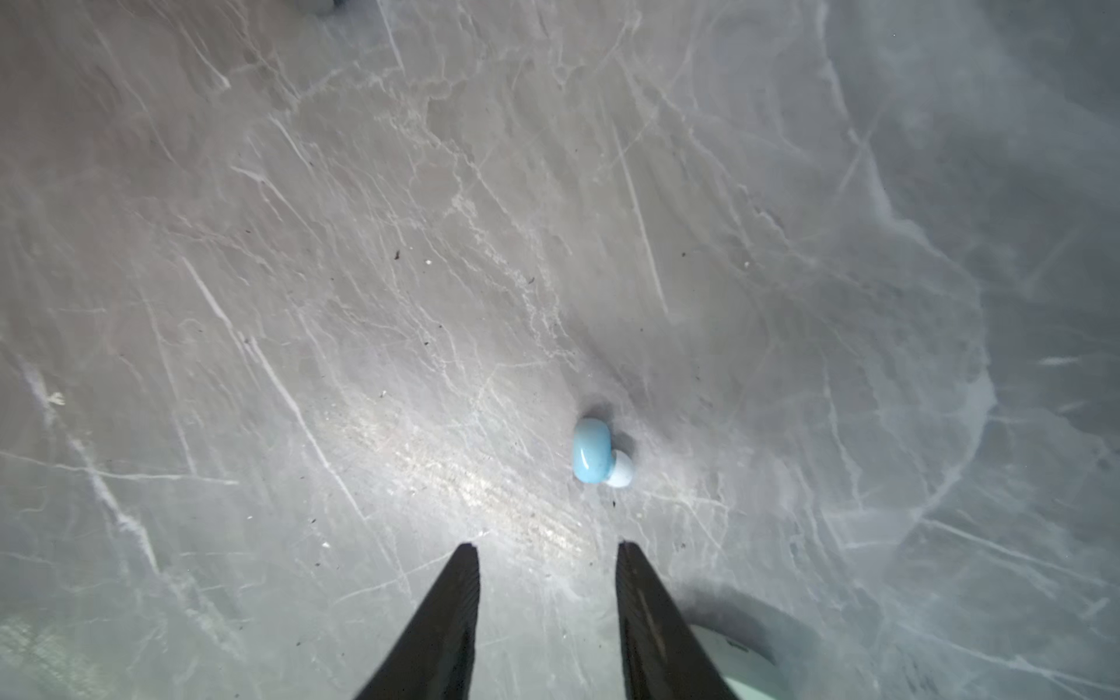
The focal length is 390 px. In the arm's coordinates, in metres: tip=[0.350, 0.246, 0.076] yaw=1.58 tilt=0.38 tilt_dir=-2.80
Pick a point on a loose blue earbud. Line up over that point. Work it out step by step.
Loose blue earbud: at (593, 450)
Where the gripper would land: (562, 460)
Gap right in the picture ≈ 0.012 m
Gap up in the picture ≈ 0.010 m
Picture right, in the arm's axes = (cos(yaw), sin(yaw)) = (cos(1.58), sin(1.58)) = (-0.009, 1.000)
Picture up, in the arm's axes = (-sin(yaw), cos(yaw)) = (-1.000, -0.009)
Move = gap right · picture right + gap up · picture up = 0.012 · (-0.009, 1.000) + 0.010 · (-1.000, -0.009) = (-0.010, 0.012) m
Goal = tip + move = (0.350, 0.246) + (-0.010, 0.012) = (0.340, 0.258) m
Distance to move = √((-0.010)² + 0.012²) = 0.016 m
Lined up to begin with (within 0.02 m)? 0.016 < 0.02, so yes
